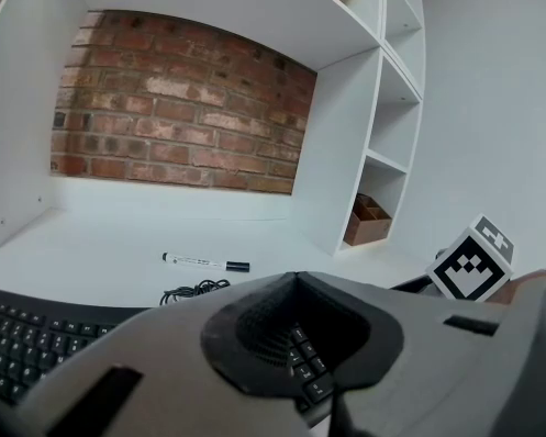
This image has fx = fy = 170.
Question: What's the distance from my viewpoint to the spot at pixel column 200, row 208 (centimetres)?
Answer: Approx. 43.3 centimetres

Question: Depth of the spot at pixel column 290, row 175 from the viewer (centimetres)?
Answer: Approx. 59.4 centimetres

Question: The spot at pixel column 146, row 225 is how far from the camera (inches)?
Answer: Approx. 13.5 inches

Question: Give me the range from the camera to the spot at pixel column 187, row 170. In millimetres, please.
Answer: Approx. 446 millimetres

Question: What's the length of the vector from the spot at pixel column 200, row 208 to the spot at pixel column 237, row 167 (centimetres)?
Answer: Approx. 17.2 centimetres

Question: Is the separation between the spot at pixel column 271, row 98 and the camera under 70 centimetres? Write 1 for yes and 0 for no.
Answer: 1

